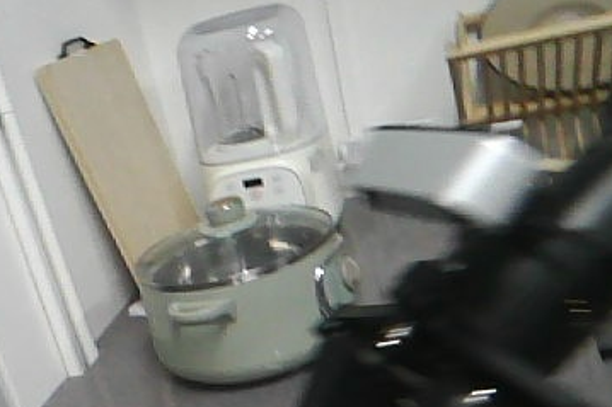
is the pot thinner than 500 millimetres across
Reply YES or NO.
YES

